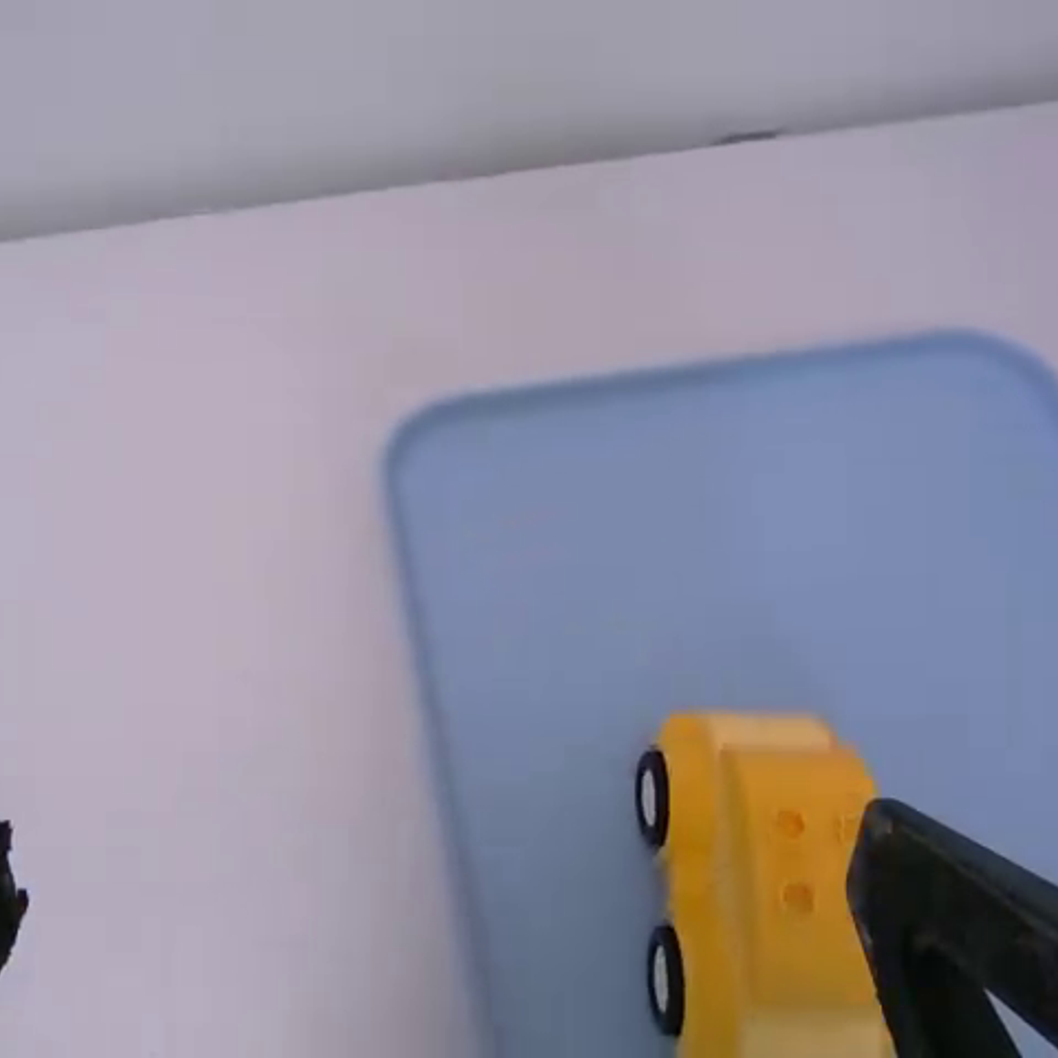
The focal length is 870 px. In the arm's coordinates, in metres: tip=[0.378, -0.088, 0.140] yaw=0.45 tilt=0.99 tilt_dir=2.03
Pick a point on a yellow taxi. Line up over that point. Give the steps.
Yellow taxi: pixel (785, 849)
Spot straight below the gripper: (444, 975)
Gap right in the picture ~ 0.081 m
Gap up in the picture ~ 0.022 m
Picture right, in the arm's axes = (cos(yaw), sin(yaw)) = (cos(0.45), sin(0.45)) = (0.900, 0.435)
Picture up, in the arm's axes = (-sin(yaw), cos(yaw)) = (-0.435, 0.900)
Move = gap right * picture right + gap up * picture up = 0.081 * (0.900, 0.435) + 0.022 * (-0.435, 0.900) = (0.063, 0.055) m
Target = tip + move = (0.378, -0.088) + (0.063, 0.055) = (0.441, -0.033) m
Distance to move = sqrt(0.063**2 + 0.055**2) = 0.084 m
Already lined up (within 0.02 m)? 0.084 >= 0.02, so no
